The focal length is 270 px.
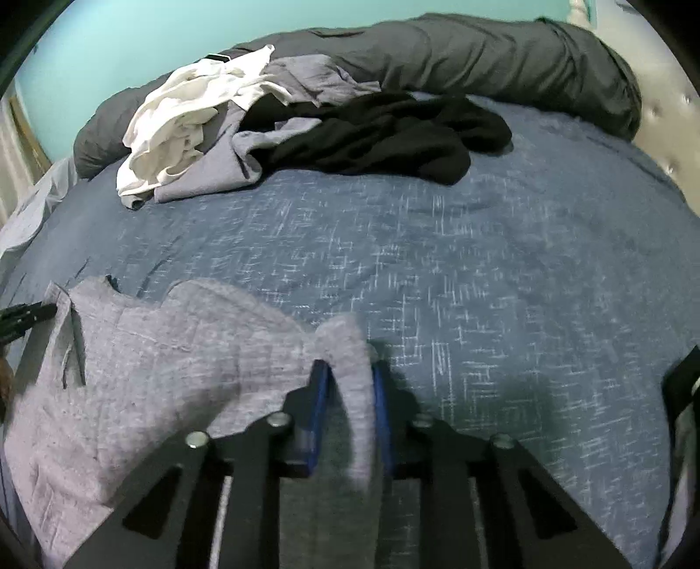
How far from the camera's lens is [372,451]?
0.342ft

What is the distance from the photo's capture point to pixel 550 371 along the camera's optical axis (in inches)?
4.92

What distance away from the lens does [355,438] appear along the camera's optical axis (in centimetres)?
10.7

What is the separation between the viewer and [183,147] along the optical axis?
11.88 inches

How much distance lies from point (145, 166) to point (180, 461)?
0.423 metres

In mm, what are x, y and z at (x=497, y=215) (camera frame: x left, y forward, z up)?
(-132, 205, 75)

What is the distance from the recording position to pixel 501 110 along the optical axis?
1.192 ft

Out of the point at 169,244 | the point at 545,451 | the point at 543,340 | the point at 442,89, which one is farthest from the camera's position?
the point at 442,89

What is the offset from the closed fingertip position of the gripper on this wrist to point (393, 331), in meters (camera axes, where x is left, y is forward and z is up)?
(-0.025, 0.028, 0.017)

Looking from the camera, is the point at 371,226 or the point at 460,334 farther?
the point at 371,226

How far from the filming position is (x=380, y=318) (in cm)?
16.4

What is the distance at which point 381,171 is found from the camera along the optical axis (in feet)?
0.837

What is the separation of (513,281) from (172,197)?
40.8 centimetres

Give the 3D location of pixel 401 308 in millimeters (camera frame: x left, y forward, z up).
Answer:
(-32, 165, -6)

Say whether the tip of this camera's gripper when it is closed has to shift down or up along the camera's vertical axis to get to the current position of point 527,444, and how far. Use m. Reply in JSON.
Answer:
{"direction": "down", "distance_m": 0.041}

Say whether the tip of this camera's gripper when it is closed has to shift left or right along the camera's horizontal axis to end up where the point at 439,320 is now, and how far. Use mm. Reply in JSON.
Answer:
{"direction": "right", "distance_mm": 53}

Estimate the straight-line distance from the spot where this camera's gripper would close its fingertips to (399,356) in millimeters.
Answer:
33

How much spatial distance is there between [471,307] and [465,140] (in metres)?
0.240

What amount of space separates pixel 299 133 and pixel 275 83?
0.173 m

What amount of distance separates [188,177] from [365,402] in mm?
365

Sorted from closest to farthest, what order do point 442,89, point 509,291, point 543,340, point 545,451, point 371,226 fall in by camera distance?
point 545,451 → point 543,340 → point 509,291 → point 371,226 → point 442,89

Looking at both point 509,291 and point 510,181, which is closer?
point 509,291

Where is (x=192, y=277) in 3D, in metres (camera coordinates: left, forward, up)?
(0.136, 0.203, 0.019)

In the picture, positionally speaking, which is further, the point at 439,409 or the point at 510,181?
the point at 510,181

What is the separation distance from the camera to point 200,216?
257 mm

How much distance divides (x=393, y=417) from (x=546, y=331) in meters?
0.128

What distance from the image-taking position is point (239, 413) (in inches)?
4.60
